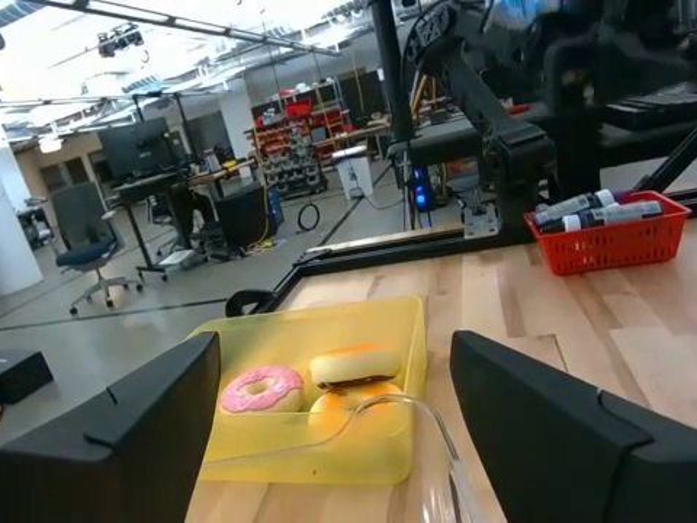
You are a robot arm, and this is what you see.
The side-to-side move that centers the gripper on the pink doughnut at x=265, y=391 is 1.6 inches to the left.
The range from the camera to the pink doughnut at x=265, y=391 is 17.1 inches.
To point straight at the pink doughnut at x=265, y=391, the robot's hand shifts in its camera picture down.
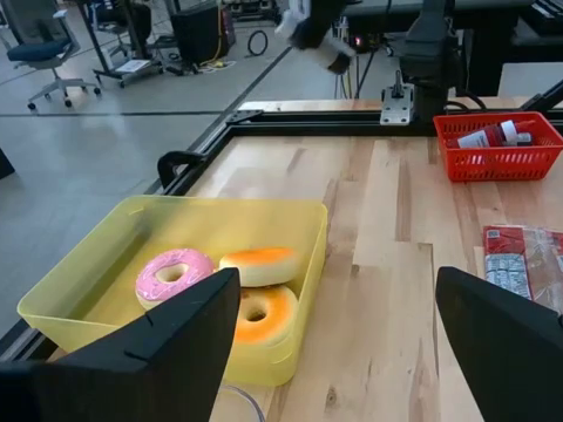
The side-to-side move that centers the gripper on the red snack packet at x=543, y=265 is 8.9 inches to the right.
The range from the camera to the yellow bin at x=80, y=304 is 15.5 inches.
To point straight at the yellow bin at x=80, y=304, the robot's hand shifts in its camera picture down.
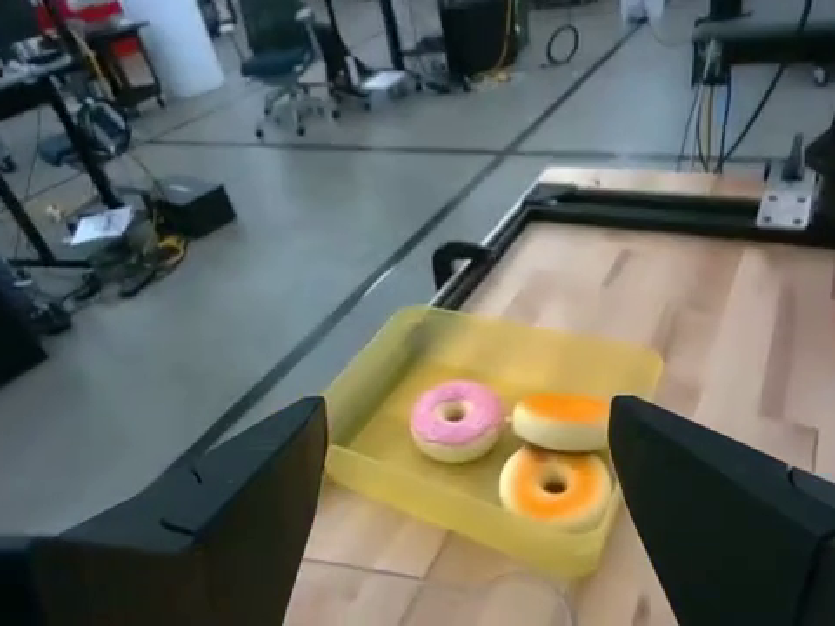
The range from the camera to the pink donut at x=458, y=418 is 20.1 inches.
To point straight at the pink donut at x=458, y=418, the robot's hand shifts in its camera picture down.
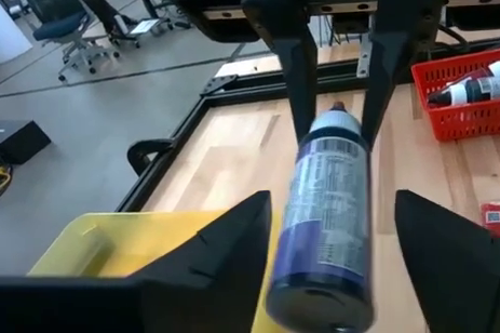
The range from the camera to the yellow bin at x=109, y=242 is 15.8 inches.
To point straight at the yellow bin at x=109, y=242, the robot's hand shifts in its camera picture down.
